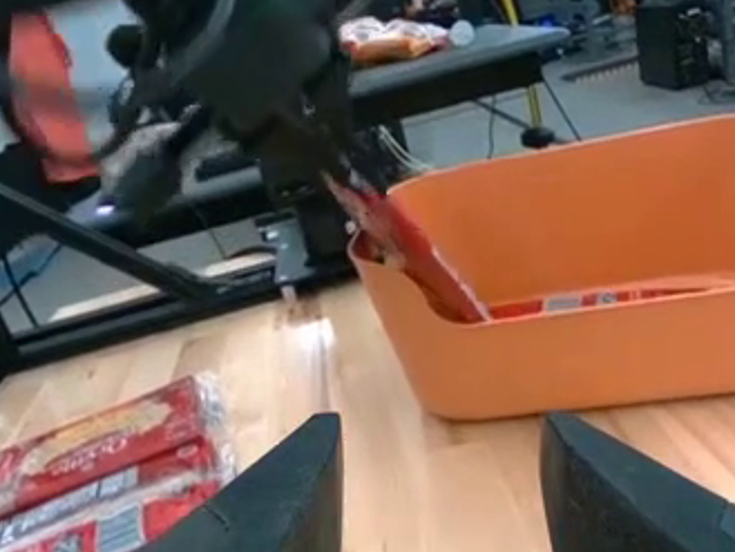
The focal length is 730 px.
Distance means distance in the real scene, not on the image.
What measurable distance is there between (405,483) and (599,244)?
253 mm

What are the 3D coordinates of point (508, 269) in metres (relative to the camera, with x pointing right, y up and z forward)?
(0.113, 0.005, 0.577)

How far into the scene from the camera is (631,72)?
5292mm

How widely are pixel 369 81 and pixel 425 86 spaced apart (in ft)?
0.270

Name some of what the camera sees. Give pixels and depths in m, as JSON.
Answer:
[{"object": "red packet", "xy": [430, 264], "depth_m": 0.412}]

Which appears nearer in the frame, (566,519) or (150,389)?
(566,519)

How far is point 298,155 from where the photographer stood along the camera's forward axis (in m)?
0.348

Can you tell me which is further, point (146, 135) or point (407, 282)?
point (407, 282)

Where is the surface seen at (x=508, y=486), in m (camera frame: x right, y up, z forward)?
(0.077, -0.115, 0.387)

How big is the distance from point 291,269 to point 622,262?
0.339m

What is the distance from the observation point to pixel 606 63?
5.288m

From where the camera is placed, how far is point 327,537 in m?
0.085

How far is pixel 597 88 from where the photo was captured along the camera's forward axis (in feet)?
17.442

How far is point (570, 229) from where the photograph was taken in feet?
1.811

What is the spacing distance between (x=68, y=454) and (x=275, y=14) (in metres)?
0.381

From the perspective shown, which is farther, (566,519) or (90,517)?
(90,517)

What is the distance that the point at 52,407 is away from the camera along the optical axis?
2.112ft

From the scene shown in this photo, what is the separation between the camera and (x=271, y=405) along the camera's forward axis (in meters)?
0.543
